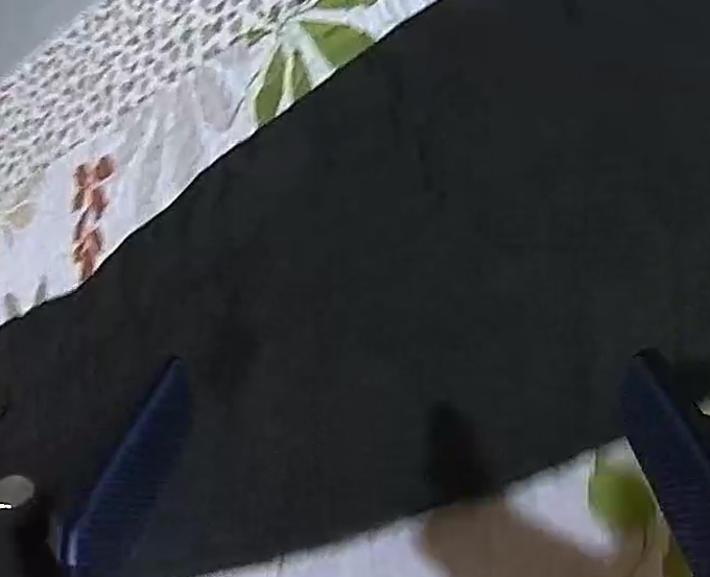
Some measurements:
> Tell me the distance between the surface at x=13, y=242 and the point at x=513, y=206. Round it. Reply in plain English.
In the real scene, the surface at x=13, y=242 and the point at x=513, y=206 are separated by 48 centimeters, point to point.
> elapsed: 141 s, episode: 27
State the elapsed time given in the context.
141 s
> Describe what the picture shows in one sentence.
A wide piece of black cloth lies across white fabric printed with leaves, with blue gripper fingers at the lower left and lower right.
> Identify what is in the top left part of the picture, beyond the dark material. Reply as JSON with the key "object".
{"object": "white fabric with a leaf print"}
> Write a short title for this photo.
Dark cloth on leaf-print fabric
